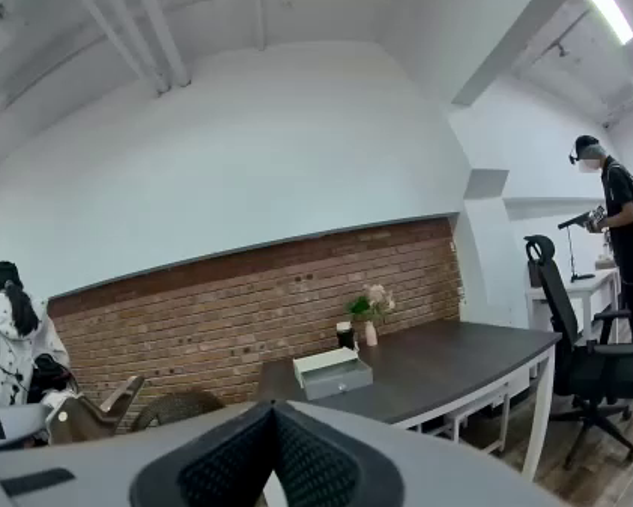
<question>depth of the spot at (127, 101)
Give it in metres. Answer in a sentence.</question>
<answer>The spot at (127, 101) appears at a camera distance of 1.25 m.</answer>
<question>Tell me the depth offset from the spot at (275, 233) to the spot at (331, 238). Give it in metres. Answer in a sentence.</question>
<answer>The spot at (331, 238) sits deeper in the scene than the spot at (275, 233), by 0.19 m.</answer>
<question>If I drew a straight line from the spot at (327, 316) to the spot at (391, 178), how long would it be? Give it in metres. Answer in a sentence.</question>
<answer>The segment joining the spot at (327, 316) and the spot at (391, 178) has a length of 0.92 m.</answer>
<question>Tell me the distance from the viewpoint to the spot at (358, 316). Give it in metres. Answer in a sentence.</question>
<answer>Looking through the camera, the spot at (358, 316) is about 1.33 m away.</answer>
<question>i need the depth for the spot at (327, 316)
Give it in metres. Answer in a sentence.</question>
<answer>The distance between the lens and the spot at (327, 316) is 1.30 m.</answer>
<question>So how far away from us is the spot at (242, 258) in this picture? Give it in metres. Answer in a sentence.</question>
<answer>The range from the camera to the spot at (242, 258) is 1.29 m.</answer>
